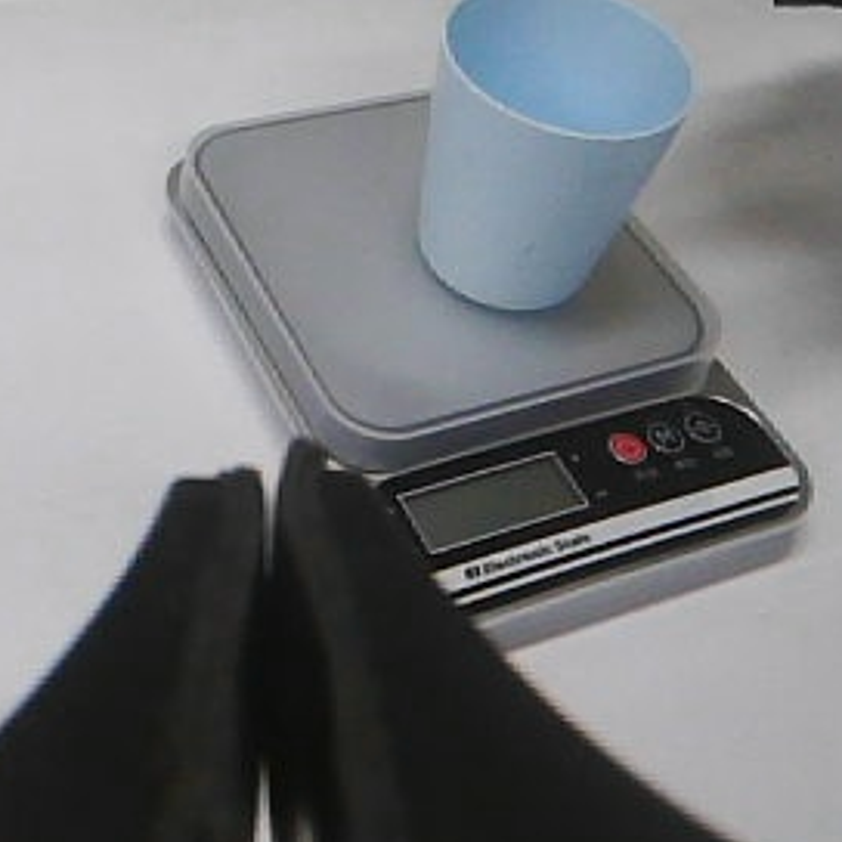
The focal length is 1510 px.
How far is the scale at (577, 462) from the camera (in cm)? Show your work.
Actual span ≈ 20.7 cm
Opposite edges: (280, 119), (703, 584)
Span in pixels = √((703 - 280)² + (584 - 119)²) = 629 px
Depth = focal length × actual span / span in pixels = 1510 × 20.7 / 629 = 49.7 cm
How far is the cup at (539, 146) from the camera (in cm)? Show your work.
Actual span ≈ 6.5 cm
Opposite edges: (432, 123), (652, 172)
Span in pixels = √((652 - 432)² + (172 - 123)²) = 225 px
Depth = focal length × actual span / span in pixels = 1510 × 6.5 / 225 = 43.6 cm
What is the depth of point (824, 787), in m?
0.411
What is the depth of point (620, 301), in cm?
49.1
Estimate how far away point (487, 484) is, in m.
0.448
